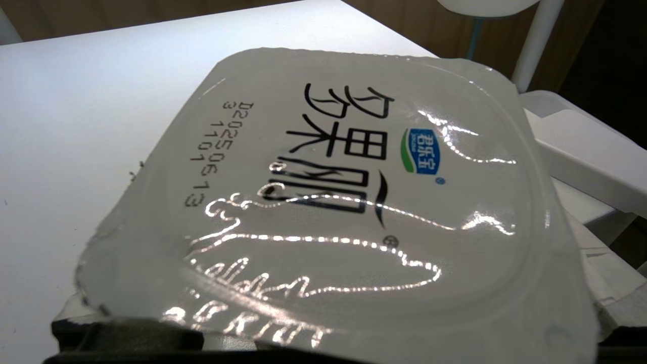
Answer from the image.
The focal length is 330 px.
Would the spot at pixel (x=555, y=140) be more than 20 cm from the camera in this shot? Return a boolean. true
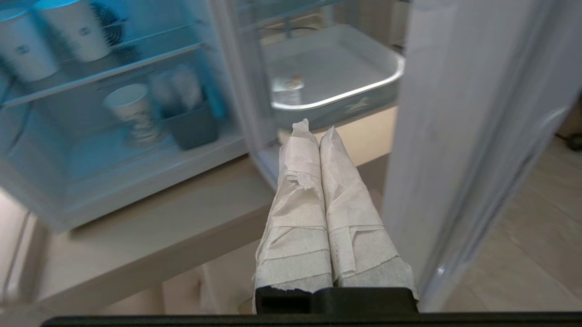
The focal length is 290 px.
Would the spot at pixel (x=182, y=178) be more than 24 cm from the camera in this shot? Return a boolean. true
